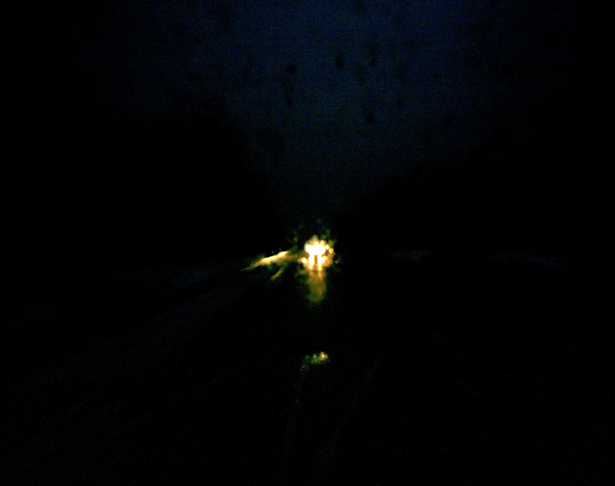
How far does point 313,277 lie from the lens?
11.1 meters

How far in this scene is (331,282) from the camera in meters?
9.18

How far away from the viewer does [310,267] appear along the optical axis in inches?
618

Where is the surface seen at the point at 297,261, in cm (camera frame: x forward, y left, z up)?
(1989, 106, -146)

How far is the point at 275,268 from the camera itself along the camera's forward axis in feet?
44.8

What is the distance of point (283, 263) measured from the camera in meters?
17.0

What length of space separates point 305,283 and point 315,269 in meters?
5.11

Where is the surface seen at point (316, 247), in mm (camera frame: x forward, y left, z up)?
(32454, -1123, -340)

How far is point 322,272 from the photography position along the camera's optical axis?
12.9 m

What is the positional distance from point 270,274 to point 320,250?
2156 centimetres

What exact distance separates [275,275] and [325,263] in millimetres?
8301

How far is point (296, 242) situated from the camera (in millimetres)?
60187

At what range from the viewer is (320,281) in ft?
31.6

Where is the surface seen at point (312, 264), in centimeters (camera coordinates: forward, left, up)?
(1841, -35, -159)

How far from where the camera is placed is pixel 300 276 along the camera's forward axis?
11176 millimetres
